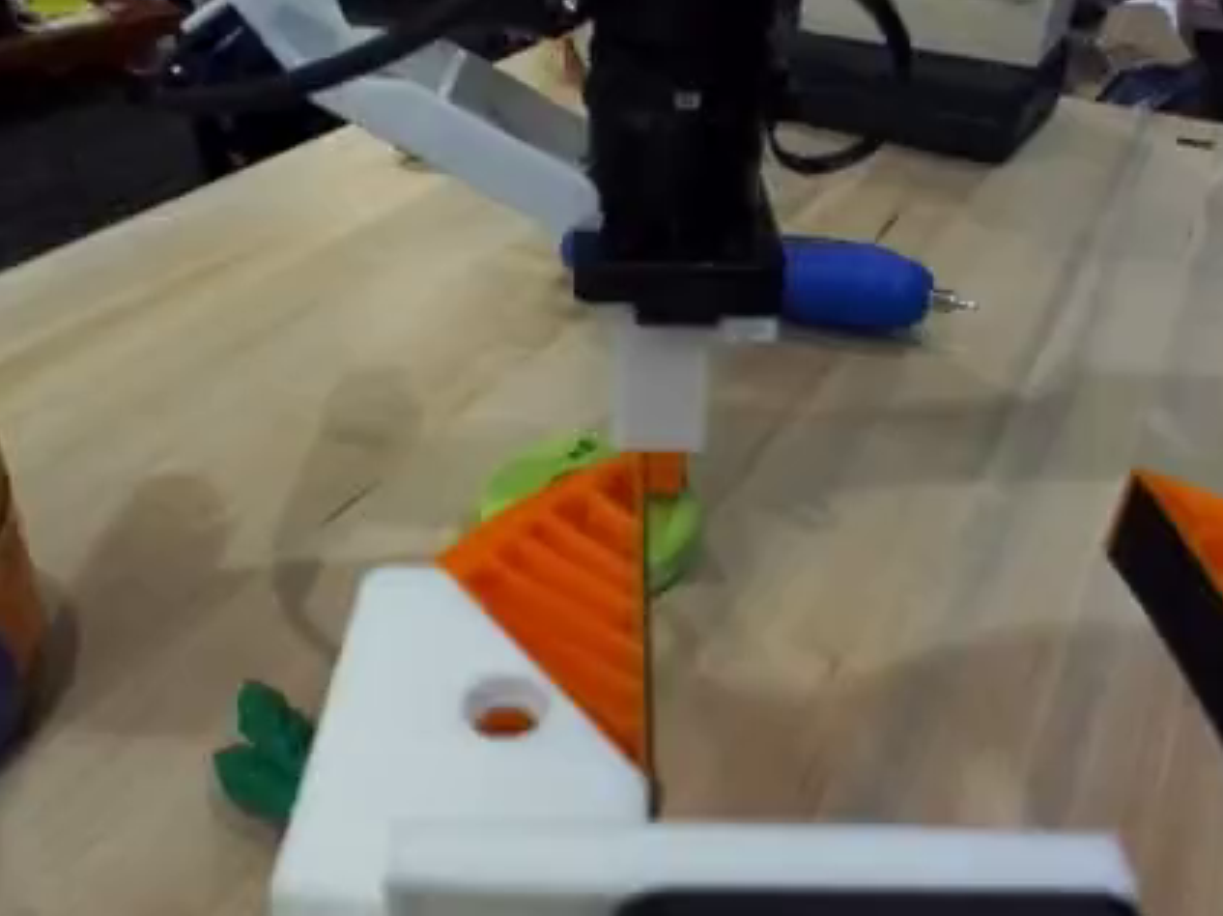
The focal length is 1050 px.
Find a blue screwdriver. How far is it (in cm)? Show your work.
Pixel: (859, 291)
Edge pixels: (872, 333), (882, 246)
Size in pixels = sqrt((882 - 872)**2 + (333 - 246)**2) = 88 px
Real size ~ 4.5 cm
Distance from the camera = focal length * real size / size in pixels = 1050 * 4.5 / 88 = 53.7 cm
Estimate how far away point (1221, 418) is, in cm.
51.7
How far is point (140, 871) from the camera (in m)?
0.312
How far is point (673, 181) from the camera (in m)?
0.304
